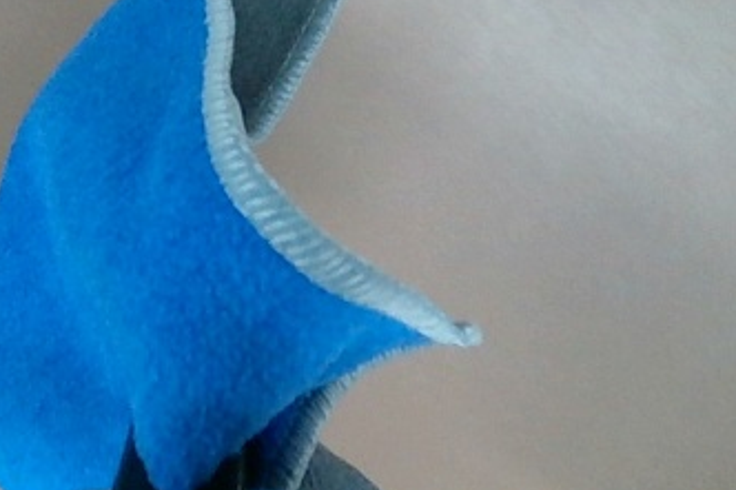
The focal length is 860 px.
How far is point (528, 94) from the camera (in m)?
0.40
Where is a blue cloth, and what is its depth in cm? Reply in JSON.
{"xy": [156, 293], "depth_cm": 15.1}
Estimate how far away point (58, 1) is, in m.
0.43
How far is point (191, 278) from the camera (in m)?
0.15
